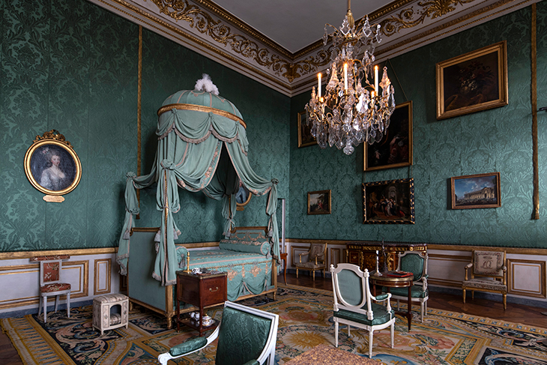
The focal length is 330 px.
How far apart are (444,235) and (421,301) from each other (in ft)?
9.00

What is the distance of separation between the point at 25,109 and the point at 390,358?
655cm

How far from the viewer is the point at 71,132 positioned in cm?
590

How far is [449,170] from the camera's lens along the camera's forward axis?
7090 mm

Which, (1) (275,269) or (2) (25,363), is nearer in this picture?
(2) (25,363)

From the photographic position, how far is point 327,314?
5.29 meters

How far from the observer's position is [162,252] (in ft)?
15.6

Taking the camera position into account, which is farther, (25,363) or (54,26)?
(54,26)

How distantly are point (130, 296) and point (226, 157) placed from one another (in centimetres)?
322

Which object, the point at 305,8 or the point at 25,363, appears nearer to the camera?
the point at 25,363

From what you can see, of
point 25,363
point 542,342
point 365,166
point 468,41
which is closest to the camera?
point 25,363

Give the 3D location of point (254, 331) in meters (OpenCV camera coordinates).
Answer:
(-0.13, 1.01, 2.21)

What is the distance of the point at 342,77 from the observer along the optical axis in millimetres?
4992

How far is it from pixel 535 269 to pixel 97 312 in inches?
287

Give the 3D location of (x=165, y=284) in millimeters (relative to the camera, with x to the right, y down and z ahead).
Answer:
(-1546, 1465, 4688)

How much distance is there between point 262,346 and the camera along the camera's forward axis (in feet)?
6.96

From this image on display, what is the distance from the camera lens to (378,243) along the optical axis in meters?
7.51

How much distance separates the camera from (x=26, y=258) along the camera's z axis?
527 cm

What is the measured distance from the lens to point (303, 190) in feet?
32.8

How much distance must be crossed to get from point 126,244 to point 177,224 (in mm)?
1732

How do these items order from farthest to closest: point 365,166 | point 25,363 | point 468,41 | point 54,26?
1. point 365,166
2. point 468,41
3. point 54,26
4. point 25,363

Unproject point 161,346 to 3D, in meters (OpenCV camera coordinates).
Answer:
(-1.35, 1.98, 3.93)

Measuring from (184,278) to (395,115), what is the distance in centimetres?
623
